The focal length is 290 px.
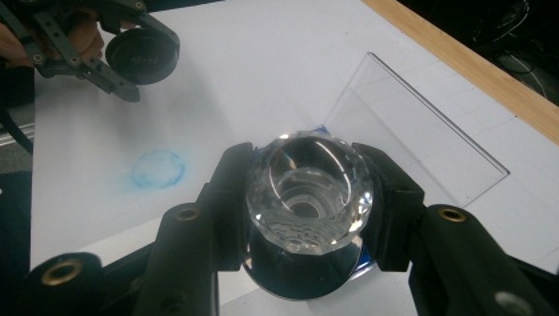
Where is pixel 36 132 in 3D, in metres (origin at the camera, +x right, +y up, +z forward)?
(-0.248, 0.026, 0.292)

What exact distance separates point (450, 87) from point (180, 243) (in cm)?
40.2

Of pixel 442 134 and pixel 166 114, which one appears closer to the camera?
pixel 442 134

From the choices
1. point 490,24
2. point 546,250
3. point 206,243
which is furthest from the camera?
point 490,24

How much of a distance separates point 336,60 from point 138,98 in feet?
0.86

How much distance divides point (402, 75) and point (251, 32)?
21.9 centimetres

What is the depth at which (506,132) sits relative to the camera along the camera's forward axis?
0.32m

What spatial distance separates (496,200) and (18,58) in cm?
46.1

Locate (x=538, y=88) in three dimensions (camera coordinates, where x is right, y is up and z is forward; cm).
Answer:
(132.7, 35.6, 148.3)

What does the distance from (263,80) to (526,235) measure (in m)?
0.30

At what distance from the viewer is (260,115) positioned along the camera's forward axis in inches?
12.63

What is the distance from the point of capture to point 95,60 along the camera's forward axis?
217 millimetres

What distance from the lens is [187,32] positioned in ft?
1.36

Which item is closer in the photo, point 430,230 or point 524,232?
point 430,230

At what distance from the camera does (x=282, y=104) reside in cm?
33.2

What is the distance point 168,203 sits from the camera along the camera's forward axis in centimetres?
25.1

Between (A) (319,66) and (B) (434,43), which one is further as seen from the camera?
(B) (434,43)

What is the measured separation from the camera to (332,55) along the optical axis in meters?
0.40

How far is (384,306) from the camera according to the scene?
20.8 cm

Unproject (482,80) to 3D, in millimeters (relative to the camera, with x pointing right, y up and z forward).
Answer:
(287, 110, 409)

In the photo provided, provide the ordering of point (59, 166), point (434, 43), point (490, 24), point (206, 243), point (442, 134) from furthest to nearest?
point (490, 24) > point (434, 43) > point (59, 166) > point (442, 134) > point (206, 243)

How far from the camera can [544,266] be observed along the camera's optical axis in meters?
0.23

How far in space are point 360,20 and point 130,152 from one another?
39.1cm
